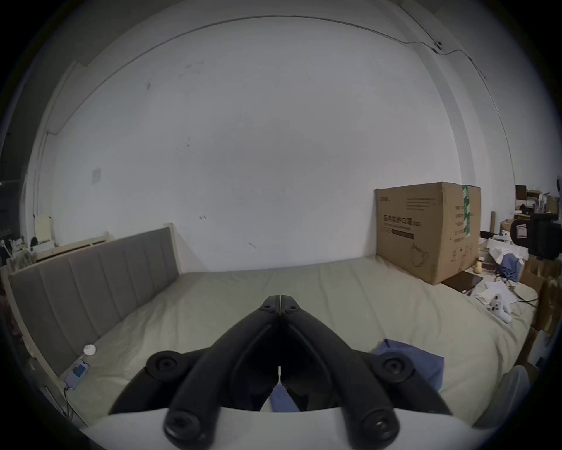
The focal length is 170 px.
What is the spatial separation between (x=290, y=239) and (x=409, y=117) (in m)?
1.578

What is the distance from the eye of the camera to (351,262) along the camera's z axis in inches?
41.80

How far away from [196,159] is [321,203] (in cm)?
94.1

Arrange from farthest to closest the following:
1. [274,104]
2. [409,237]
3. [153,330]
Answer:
[274,104] → [409,237] → [153,330]

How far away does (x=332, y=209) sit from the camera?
1.111m

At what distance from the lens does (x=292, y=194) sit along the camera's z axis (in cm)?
108.9

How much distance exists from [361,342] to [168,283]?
3.628 feet

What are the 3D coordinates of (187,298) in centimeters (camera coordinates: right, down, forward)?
(-48.4, 37.4, 72.2)

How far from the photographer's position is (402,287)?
627 millimetres

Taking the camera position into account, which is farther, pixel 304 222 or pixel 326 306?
pixel 304 222

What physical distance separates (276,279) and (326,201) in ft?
1.992

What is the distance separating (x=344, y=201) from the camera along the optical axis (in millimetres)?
1108

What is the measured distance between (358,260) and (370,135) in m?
0.950

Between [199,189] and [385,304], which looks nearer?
[385,304]

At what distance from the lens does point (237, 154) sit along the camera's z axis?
1042 mm

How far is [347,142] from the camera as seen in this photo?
3.455 feet

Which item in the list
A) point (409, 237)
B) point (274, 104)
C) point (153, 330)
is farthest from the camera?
point (274, 104)

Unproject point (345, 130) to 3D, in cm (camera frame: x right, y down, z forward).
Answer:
(47.0, -70.2, 104.1)

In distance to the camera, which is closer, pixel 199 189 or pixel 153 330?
pixel 153 330

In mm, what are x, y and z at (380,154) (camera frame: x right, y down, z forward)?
(770, -550, 1069)

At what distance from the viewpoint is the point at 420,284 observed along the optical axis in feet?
1.962

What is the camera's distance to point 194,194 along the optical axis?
1.060 meters

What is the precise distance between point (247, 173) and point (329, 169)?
0.559 meters
